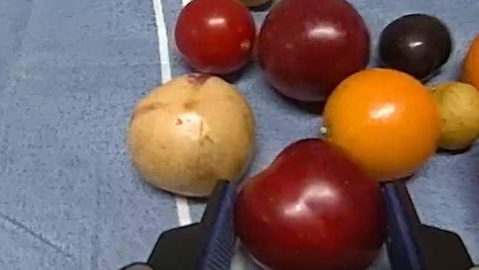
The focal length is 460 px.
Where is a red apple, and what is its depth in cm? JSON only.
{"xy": [310, 218], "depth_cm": 10.9}
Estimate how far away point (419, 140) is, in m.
0.140
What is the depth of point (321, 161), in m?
0.118
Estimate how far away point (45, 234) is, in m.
0.124
